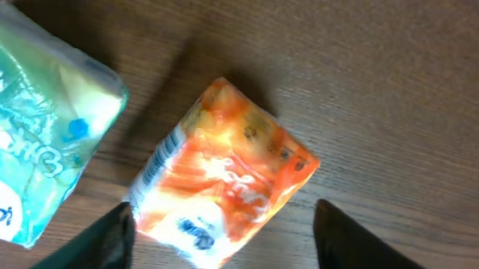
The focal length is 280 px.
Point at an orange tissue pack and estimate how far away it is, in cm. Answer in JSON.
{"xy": [224, 173], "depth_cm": 11.0}
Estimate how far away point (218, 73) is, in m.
0.124
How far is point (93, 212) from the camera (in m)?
0.136
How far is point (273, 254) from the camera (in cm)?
17.2
